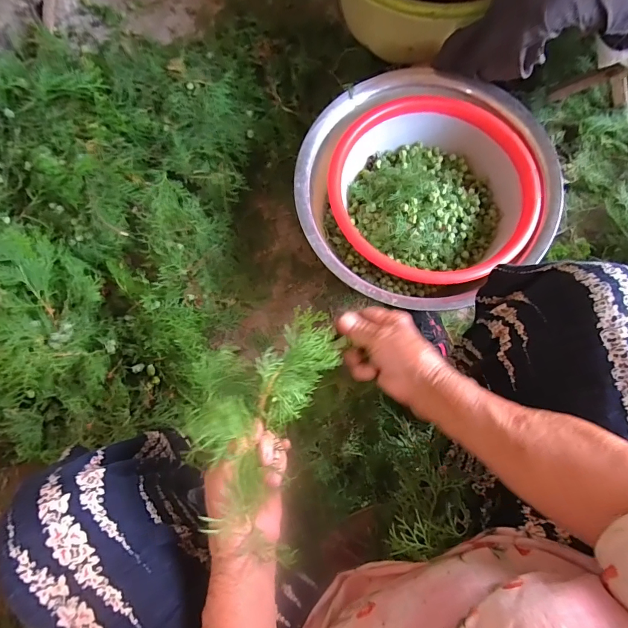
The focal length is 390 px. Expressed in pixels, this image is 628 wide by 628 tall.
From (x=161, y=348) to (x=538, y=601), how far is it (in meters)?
0.641

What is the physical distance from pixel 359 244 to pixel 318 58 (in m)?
0.505

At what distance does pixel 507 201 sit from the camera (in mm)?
753

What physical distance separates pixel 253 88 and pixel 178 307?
48.5cm

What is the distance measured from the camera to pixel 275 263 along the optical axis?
823mm

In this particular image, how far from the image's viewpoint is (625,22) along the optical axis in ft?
1.975

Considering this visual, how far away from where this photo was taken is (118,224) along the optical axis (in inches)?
30.64

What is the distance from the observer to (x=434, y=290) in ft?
2.537

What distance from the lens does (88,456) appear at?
0.367 m

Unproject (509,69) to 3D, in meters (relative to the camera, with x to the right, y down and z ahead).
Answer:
(0.312, -0.385, 0.636)

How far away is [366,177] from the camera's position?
77.7 centimetres

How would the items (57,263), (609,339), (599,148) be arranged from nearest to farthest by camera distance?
(609,339) → (57,263) → (599,148)

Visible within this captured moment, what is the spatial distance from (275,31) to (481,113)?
52.6 cm

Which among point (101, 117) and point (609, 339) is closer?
point (609, 339)

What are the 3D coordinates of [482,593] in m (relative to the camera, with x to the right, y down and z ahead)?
(0.116, 0.194, 0.250)

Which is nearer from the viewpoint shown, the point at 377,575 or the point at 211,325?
the point at 377,575

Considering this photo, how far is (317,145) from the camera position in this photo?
72.3cm

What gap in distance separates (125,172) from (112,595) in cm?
68.9

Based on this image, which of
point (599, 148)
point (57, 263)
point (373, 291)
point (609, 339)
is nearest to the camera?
point (609, 339)

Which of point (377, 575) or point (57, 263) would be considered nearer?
point (377, 575)

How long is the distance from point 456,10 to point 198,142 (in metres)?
0.529

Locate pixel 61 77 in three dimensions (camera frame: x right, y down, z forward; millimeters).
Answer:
(-441, -410, 740)

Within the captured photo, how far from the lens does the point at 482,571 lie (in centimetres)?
27.5
